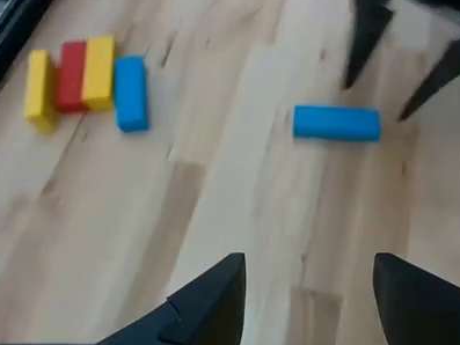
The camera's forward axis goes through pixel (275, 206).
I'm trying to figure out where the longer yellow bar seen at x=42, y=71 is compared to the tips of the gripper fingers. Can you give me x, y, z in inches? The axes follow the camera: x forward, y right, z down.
(8.9, -8.7, -5.5)
